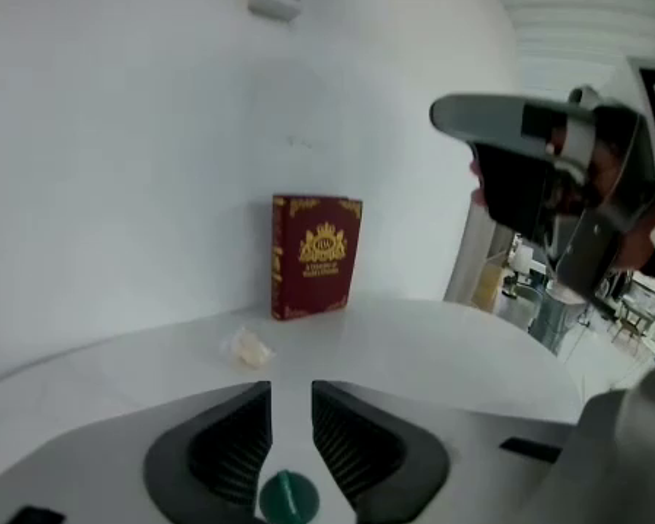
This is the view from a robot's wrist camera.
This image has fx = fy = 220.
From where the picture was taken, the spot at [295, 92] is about 335 mm away.
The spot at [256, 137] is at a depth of 325 mm.
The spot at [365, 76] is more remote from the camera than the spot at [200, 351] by 116 mm.
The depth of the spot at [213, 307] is 372 mm.
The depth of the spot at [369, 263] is 614 mm.
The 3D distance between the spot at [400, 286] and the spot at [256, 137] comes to 646 mm.
